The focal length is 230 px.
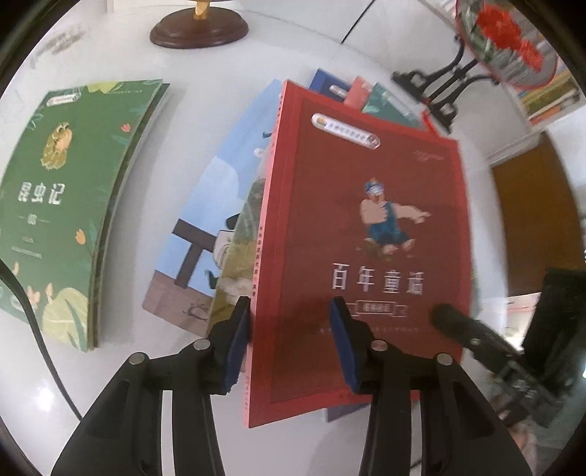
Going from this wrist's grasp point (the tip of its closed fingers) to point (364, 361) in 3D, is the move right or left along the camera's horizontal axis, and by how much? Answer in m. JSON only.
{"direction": "right", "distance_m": 0.027}

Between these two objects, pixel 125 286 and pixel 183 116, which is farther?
pixel 183 116

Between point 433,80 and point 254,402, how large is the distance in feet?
1.606

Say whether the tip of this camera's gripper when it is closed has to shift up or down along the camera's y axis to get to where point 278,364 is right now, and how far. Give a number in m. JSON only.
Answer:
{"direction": "down", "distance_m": 0.028}

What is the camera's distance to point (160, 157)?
142 mm

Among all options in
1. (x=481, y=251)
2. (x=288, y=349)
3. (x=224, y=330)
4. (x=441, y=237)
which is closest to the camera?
(x=224, y=330)

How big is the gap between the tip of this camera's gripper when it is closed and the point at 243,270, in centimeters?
3.5

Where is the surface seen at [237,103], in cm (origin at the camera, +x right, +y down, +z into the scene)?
(-5.0, -13.0, 17.5)

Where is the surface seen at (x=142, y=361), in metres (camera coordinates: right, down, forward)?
(-0.054, 0.043, 0.061)

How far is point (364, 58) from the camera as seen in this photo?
0.933 ft

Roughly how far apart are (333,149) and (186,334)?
0.152 meters

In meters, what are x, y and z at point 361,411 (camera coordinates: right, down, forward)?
(0.060, 0.142, 0.146)

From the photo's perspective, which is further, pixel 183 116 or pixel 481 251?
pixel 481 251

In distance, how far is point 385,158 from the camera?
14.5cm

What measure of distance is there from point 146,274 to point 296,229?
0.332ft

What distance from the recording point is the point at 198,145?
155mm

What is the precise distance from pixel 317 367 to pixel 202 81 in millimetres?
259

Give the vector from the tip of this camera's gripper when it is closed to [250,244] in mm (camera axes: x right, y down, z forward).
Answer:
(-24, -35, 6)

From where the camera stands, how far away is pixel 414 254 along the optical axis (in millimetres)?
138

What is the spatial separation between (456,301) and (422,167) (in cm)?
10.8

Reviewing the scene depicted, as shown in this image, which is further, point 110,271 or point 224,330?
point 110,271

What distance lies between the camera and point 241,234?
13.5 cm

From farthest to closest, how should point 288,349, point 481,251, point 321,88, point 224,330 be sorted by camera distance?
point 481,251
point 321,88
point 288,349
point 224,330

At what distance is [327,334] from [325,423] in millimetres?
93

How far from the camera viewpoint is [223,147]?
14.6 centimetres

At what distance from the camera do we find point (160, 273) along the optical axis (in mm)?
123

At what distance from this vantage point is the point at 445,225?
0.143 meters
